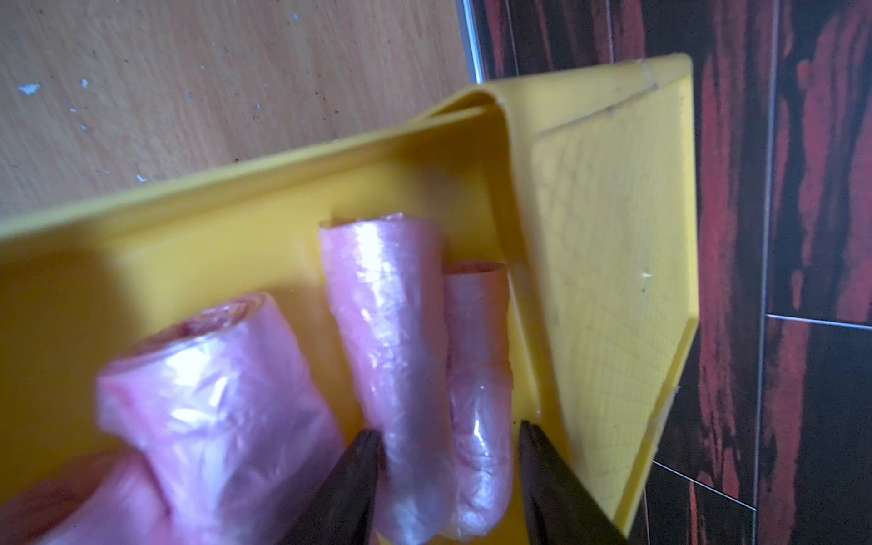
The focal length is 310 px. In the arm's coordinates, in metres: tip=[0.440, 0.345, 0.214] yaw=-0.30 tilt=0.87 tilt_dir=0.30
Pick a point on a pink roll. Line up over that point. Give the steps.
Pink roll: pixel (213, 400)
Spot straight below the gripper: (442, 443)
Gap right in the image ≈ -0.057 m
Gap up in the image ≈ 0.024 m
Image right, in the arm's axes = (cos(yaw), sin(yaw)) = (cos(-0.30), sin(-0.30)) = (0.955, -0.296)
Image up, in the arm's axes = (-sin(yaw), cos(yaw)) = (0.296, 0.955)
Move = gap right × image right + gap up × image up = -0.057 × (0.955, -0.296) + 0.024 × (0.296, 0.955) = (-0.047, 0.040) m
Goal = tip + move = (0.440, 0.345) + (-0.047, 0.040) = (0.393, 0.385) m
Length of the move = √((-0.047)² + 0.040²) = 0.062 m
Lined up before the move (within 0.02 m)? 0.062 ≥ 0.02, so no
